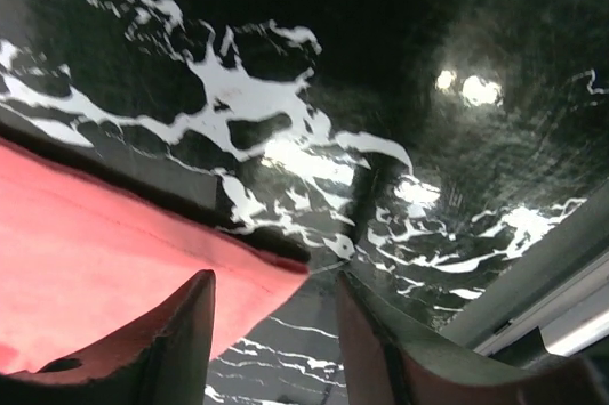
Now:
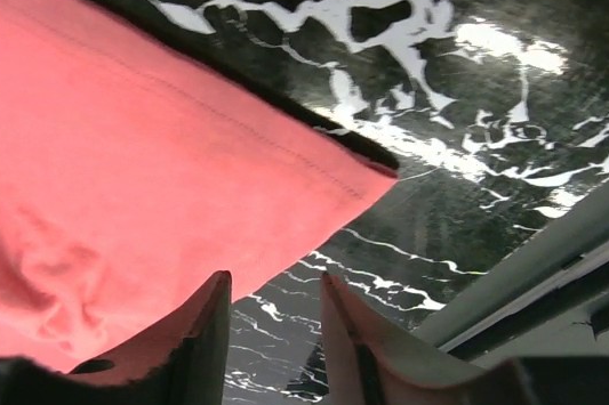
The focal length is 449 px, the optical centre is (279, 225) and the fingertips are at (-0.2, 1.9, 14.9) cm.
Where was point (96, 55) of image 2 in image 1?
out of view
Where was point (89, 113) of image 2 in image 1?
out of view
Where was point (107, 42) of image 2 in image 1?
out of view
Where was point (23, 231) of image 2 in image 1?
out of view
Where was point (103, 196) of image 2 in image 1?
[10, 298]
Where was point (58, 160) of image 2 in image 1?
out of view
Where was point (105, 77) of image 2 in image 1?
out of view
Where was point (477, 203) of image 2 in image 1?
[393, 289]
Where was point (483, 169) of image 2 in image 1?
[393, 259]
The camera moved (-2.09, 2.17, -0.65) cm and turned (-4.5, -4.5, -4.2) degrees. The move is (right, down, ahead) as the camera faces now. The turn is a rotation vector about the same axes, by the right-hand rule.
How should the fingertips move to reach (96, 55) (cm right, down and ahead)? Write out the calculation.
Same point in image 1: out of view, so can't triangulate
Estimated depth: about 14.7 cm
Right of the camera = (x - centre x) * depth / focal length = (96 - 279) * 14.7 / 449 = -6.0 cm
Down from the camera = (y - centre y) * depth / focal length = (55 - 225) * 14.7 / 449 = -5.6 cm
Offset = (right, down, depth) - fingertips = (-6.0, -5.6, 14.7) - (-0.2, 1.9, 14.9) = (-5.8, -7.5, -0.2) cm
Between the fingers? no
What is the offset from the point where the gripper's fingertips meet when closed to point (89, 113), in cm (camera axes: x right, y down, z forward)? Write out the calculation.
Same point in image 1: out of view, so can't triangulate
Estimated depth: about 17.0 cm
Right of the camera = (x - centre x) * depth / focal length = (89 - 279) * 17.0 / 449 = -7.2 cm
Down from the camera = (y - centre y) * depth / focal length = (113 - 225) * 17.0 / 449 = -4.2 cm
Offset = (right, down, depth) - fingertips = (-7.2, -4.2, 17.0) - (-0.2, 1.9, 14.9) = (-7.0, -6.1, 2.1) cm
Between the fingers? no
